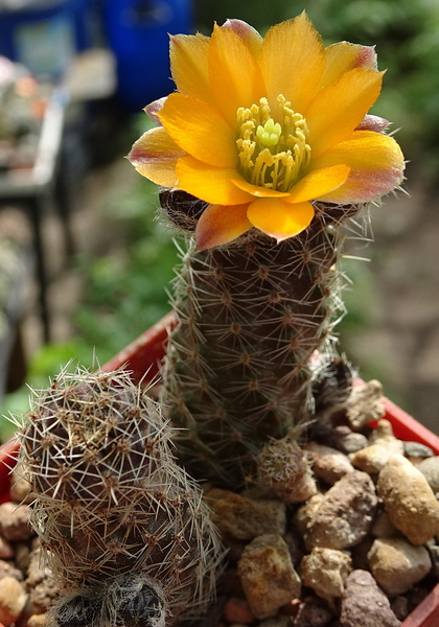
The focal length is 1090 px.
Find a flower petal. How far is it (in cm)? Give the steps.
Position in the image: (292, 62)
Edge pixels: (292, 107), (295, 18)
Span in the image = √((295 − 292)² + (107 − 18)²) = 89 px
Real span ≈ 1.4 cm
Distance from the camera = focal length × real span ÷ span in the image = 1090 × 1.4 ÷ 89 = 17.1 cm
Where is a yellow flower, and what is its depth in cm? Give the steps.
Position in the image: (268, 130)
Edge pixels: (134, 144), (387, 123)
Span in the image = √((387 − 134)² + (144 − 123)²) = 254 px
Real span ≈ 3.8 cm
Distance from the camera = focal length × real span ÷ span in the image = 1090 × 3.8 ÷ 254 = 16.3 cm
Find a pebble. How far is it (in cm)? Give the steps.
Position in the image: (268, 575)
Edge pixels: (264, 534), (271, 616)
Span in the image = √((271 − 264)² + (616 − 534)²) = 82 px
Real span ≈ 1.4 cm
Distance from the camera = focal length × real span ÷ span in the image = 1090 × 1.4 ÷ 82 = 18.6 cm
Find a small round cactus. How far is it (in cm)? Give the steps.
Position in the image: (115, 506)
Edge pixels: (65, 370), (159, 625)
Span in the image = √((159 − 65)² + (625 − 370)²) = 272 px
Real span ≈ 4.0 cm
Distance from the camera = focal length × real span ÷ span in the image = 1090 × 4.0 ÷ 272 = 16.0 cm
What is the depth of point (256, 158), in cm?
16.6
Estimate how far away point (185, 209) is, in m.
0.165
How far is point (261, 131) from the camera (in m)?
0.165
